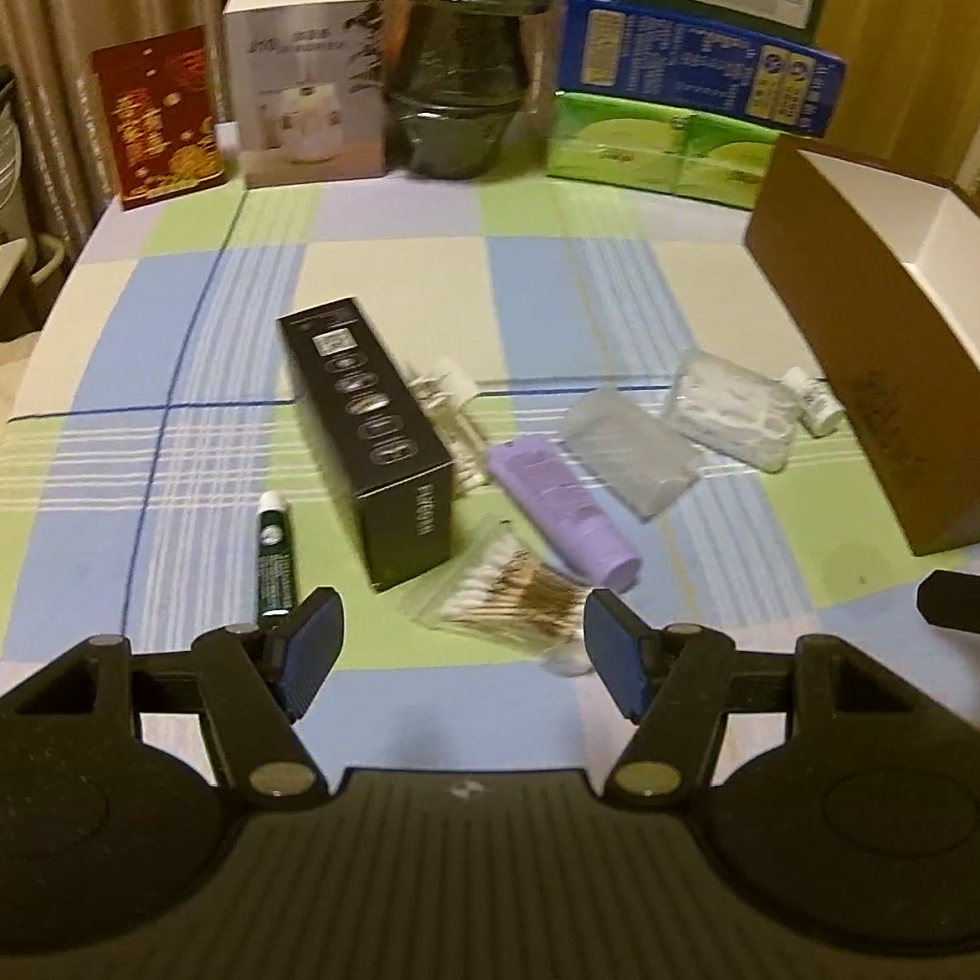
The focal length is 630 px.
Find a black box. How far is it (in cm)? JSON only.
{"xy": [379, 440], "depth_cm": 26.0}
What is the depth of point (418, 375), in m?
0.391
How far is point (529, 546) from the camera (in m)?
0.319
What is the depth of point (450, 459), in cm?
25.5
